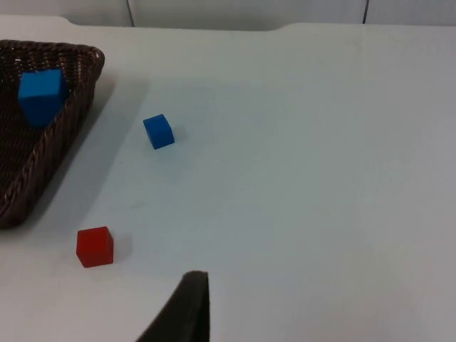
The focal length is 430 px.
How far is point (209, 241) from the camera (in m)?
0.455
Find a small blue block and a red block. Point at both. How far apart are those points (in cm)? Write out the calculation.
Small blue block: at (158, 131), depth ≈ 53.5 cm
Red block: at (95, 246), depth ≈ 42.5 cm
Offset across the image ≈ 13.4 cm
Depth offset = 53.5 − 42.5 = 11.0 cm
Total distance = √(offset across the image² + depth offset²) = √(13.4² + 11.0²) = 17.3 cm
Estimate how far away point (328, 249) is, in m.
0.440
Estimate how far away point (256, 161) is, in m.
0.526
